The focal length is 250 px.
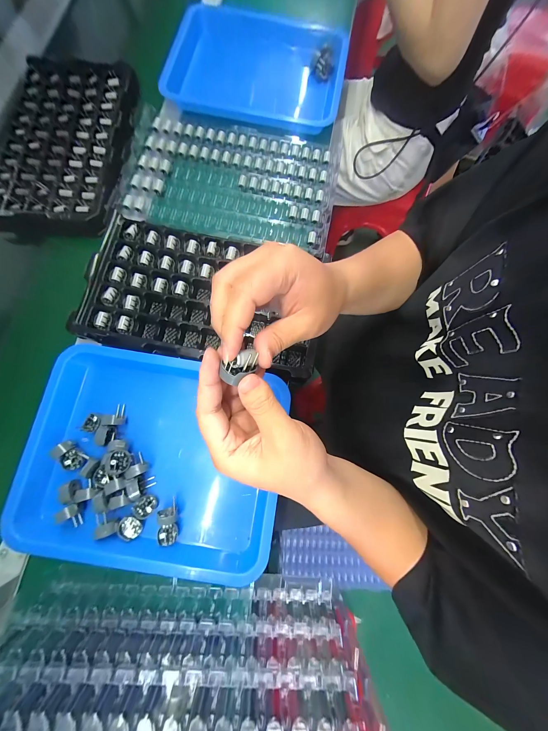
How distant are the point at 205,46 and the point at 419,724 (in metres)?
2.544

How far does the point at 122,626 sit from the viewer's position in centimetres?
25.8

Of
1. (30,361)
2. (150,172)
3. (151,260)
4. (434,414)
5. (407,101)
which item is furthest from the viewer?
(30,361)

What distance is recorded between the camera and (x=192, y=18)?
0.502m

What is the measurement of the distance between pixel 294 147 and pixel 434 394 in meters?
0.491

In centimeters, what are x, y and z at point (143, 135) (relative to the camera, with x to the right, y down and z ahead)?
(-23.8, -41.9, 44.8)

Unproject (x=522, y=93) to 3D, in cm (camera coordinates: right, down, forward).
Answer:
(97.9, -107.0, 96.9)

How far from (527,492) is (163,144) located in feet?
2.193

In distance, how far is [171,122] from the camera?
0.446m

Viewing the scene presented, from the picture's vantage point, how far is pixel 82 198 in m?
0.423

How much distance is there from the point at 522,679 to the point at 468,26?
873 mm

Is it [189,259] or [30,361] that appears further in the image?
[30,361]

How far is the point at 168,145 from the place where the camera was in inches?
17.61

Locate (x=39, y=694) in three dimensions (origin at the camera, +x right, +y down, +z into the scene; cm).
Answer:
(-19.3, 27.1, 20.3)

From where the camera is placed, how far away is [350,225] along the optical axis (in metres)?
0.858

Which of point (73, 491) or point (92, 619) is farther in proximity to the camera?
point (73, 491)

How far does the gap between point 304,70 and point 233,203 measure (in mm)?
434

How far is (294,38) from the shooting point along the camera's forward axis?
19.90 inches

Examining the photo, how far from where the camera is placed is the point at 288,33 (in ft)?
1.660

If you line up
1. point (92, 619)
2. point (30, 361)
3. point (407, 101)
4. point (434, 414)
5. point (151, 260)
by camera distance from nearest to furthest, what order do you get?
point (434, 414), point (92, 619), point (151, 260), point (407, 101), point (30, 361)

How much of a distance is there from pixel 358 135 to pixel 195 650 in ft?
3.693

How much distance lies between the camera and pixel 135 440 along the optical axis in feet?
1.162

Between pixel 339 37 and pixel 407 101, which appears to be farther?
pixel 407 101
